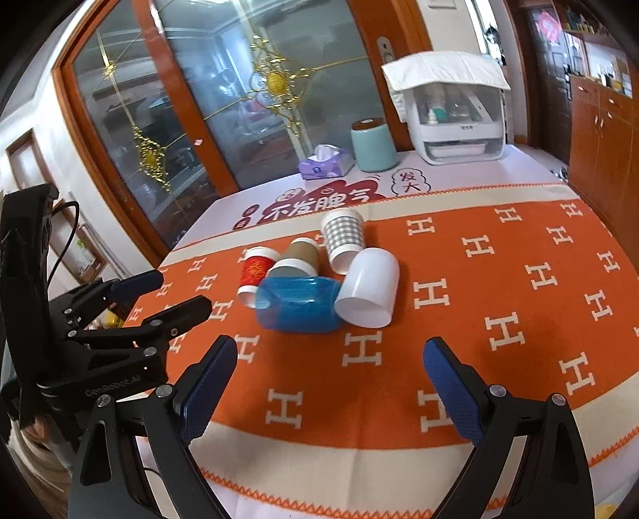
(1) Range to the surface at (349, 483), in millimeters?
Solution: Estimated at 175 mm.
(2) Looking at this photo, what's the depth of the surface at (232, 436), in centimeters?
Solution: 24.1 cm from the camera.
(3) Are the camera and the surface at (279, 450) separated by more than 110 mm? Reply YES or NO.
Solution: YES
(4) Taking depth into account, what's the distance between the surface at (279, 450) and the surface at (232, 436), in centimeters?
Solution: I'd say 7.1 cm.
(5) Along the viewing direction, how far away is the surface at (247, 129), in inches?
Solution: The camera is 28.6 in from the surface at (247, 129).
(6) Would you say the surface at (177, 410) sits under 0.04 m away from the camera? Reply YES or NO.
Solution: NO
